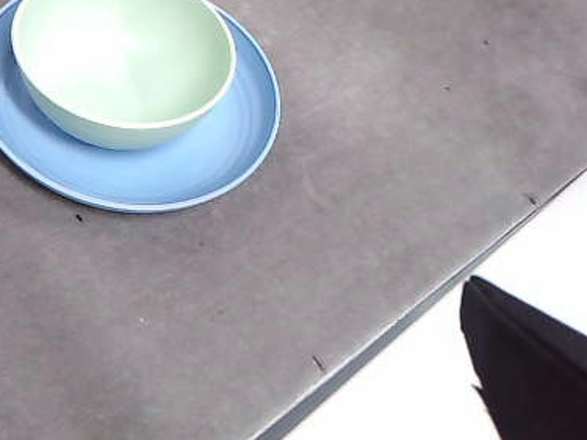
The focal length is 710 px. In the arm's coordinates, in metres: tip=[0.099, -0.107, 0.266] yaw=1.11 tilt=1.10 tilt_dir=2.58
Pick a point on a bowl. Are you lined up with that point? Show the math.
Bowl: at (121, 54)
Spot straight below the gripper: below the picture
Offset right in the picture ~ -0.013 m
Offset up in the picture ~ 0.311 m
Picture right, in the arm's axes = (cos(yaw), sin(yaw)) = (cos(1.11), sin(1.11)) = (0.445, 0.896)
Picture up, in the arm's axes = (-sin(yaw), cos(yaw)) = (-0.896, 0.445)
Move = offset right * picture right + offset up * picture up = -0.013 * (0.445, 0.896) + 0.311 * (-0.896, 0.445) = (-0.284, 0.127) m
New position = tip + move = (0.099, -0.107) + (-0.284, 0.127) = (-0.185, 0.020) m
Distance to move = sqrt((-0.284)**2 + 0.127**2) = 0.311 m
Lined up (within 0.02 m)? 0.311 >= 0.02, so no
